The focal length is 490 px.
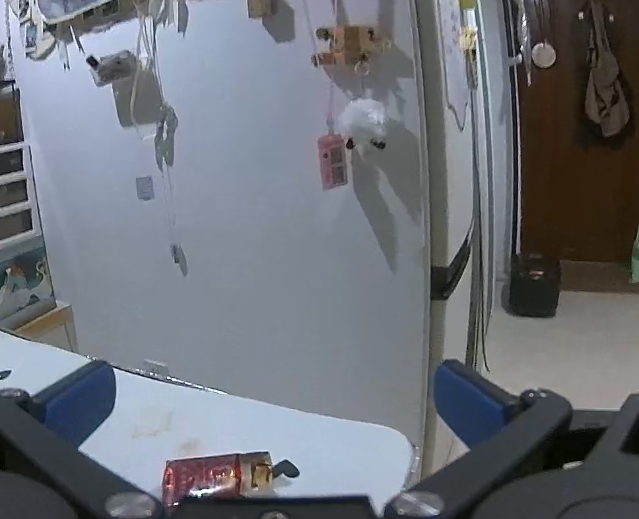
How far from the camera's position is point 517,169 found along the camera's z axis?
2.58 meters

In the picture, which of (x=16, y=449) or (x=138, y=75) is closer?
(x=16, y=449)

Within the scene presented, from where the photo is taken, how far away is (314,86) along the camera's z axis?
88.3cm

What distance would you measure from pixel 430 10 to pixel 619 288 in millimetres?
2238

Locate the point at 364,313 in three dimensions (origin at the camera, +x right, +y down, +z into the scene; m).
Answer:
(0.093, 0.111, 0.998)

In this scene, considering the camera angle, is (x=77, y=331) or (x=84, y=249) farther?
(x=77, y=331)

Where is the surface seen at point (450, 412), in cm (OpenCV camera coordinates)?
(3.4, 4.0, 12.0)

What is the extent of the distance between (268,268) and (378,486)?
0.73m

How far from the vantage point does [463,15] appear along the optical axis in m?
1.07

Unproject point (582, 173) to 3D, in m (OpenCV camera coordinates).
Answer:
(1.532, -0.477, 2.529)

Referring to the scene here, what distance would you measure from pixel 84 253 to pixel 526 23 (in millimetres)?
2438

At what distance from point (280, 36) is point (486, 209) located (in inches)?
37.76

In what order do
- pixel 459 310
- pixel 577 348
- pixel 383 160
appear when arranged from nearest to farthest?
1. pixel 383 160
2. pixel 459 310
3. pixel 577 348

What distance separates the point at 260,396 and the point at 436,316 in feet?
1.59

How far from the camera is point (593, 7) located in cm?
223.4

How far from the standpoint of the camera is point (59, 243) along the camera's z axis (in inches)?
51.89

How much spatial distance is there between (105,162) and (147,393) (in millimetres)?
831

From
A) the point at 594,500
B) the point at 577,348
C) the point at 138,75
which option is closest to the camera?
the point at 594,500

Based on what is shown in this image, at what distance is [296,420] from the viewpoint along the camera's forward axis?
1.498 feet

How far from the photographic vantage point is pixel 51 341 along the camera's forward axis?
1.34 m

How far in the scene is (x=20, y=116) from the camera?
48.42 inches

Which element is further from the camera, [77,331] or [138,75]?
[77,331]

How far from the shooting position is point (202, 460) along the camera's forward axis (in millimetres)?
368
